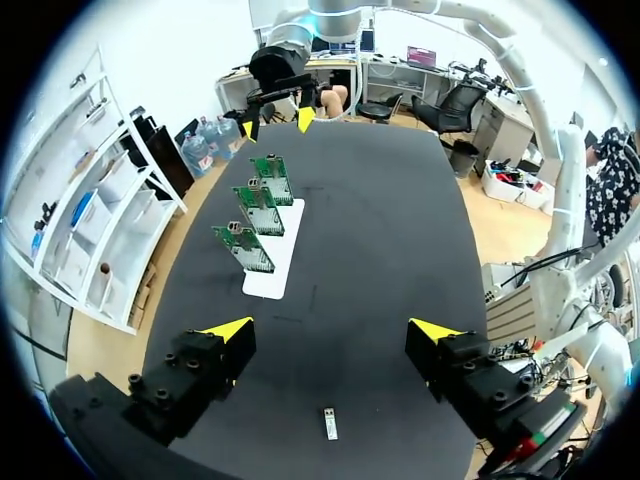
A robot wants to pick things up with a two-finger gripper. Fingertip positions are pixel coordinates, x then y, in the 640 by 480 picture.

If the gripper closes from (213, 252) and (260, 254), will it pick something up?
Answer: No

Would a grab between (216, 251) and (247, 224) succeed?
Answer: Yes

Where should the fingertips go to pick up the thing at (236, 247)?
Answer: [[218, 239], [264, 241]]

